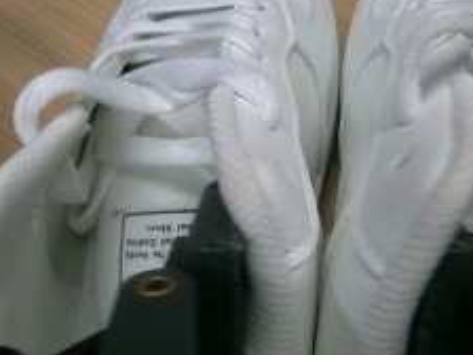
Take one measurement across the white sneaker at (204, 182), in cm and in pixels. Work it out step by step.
Physical span ≈ 6.2 cm
Edges: (2, 164), (314, 192)
Span in pixels = √((314 - 2)² + (192 - 164)²) = 313 px
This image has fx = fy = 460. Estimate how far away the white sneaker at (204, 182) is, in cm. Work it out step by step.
Depth = focal length · physical span / span in pixels = 460 · 6.2 / 313 = 9.1 cm
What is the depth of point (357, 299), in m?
0.077
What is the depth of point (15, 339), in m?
0.085
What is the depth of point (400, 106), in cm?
8.7
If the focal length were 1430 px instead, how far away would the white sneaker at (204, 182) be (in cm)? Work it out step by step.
Depth = focal length · physical span / span in pixels = 1430 · 6.2 / 313 = 28.3 cm
